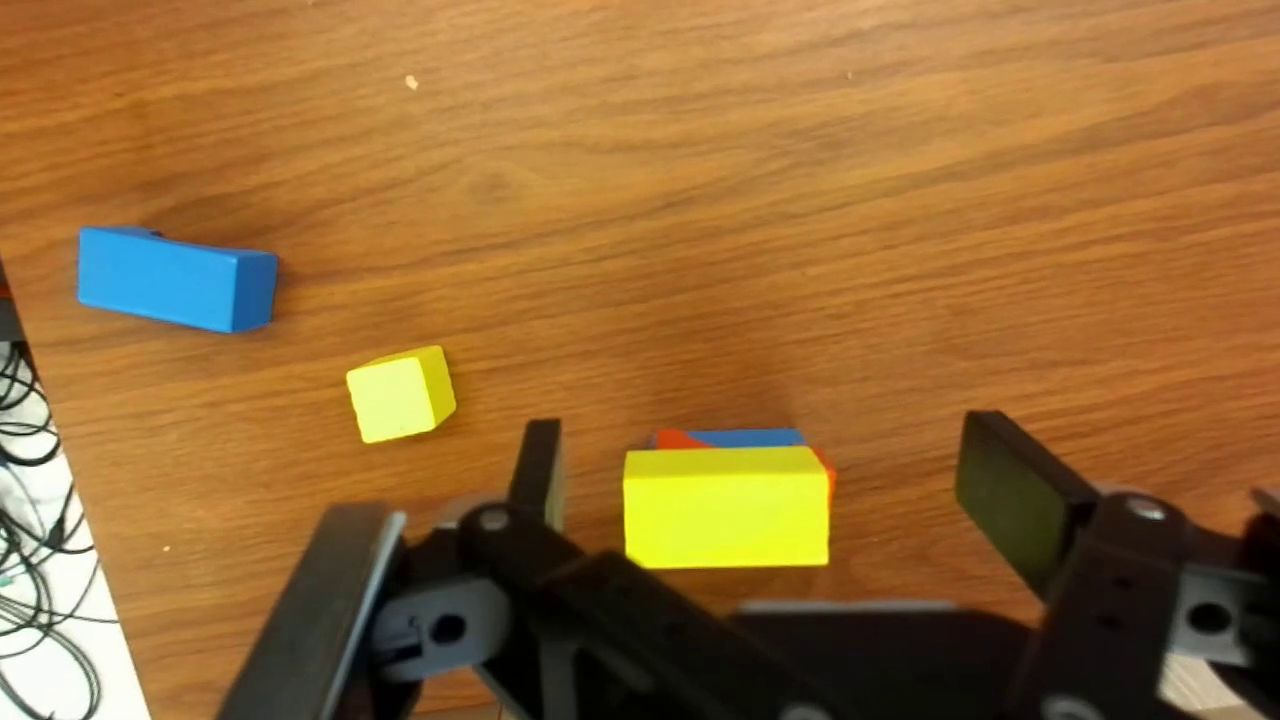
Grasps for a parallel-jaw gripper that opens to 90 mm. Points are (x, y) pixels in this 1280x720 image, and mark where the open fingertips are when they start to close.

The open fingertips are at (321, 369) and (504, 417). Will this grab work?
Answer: Yes

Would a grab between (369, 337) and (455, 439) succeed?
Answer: Yes

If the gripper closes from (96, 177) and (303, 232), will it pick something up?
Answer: No

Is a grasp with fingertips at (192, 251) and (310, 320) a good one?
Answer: No

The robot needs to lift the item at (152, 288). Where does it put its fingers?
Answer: [[190, 339], [200, 211]]

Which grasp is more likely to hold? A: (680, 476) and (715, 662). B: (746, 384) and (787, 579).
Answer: B

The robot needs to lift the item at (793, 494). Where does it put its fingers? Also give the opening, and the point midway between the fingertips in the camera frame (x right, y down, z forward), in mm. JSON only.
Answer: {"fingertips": [[601, 490], [839, 486]], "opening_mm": 80, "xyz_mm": [26, 43, 249]}

